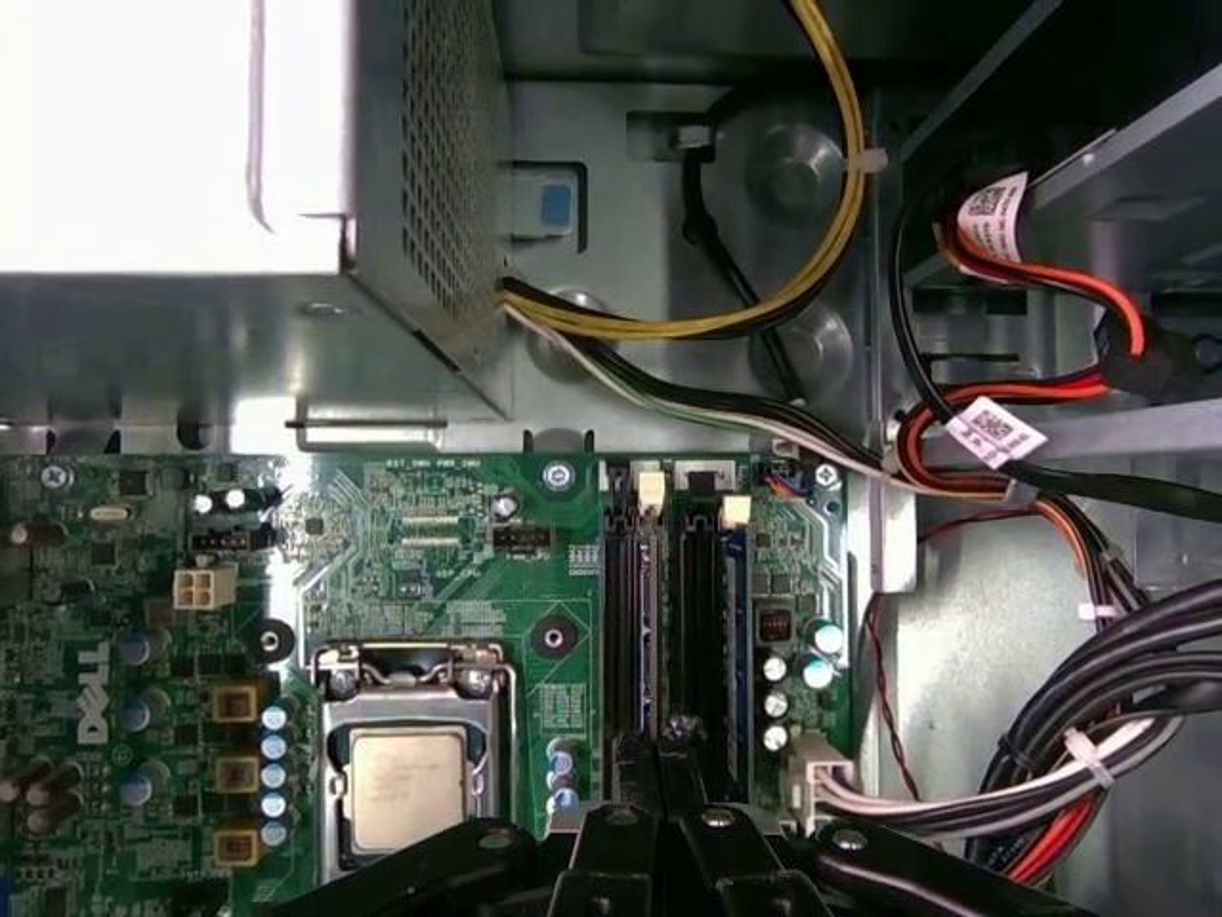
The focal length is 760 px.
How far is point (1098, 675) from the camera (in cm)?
15.6
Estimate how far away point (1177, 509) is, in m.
0.144
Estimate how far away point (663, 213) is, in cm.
21.8
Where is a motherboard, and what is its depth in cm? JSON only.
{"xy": [281, 667], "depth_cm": 19.8}
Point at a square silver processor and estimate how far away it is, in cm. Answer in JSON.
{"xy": [405, 772], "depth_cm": 19.4}
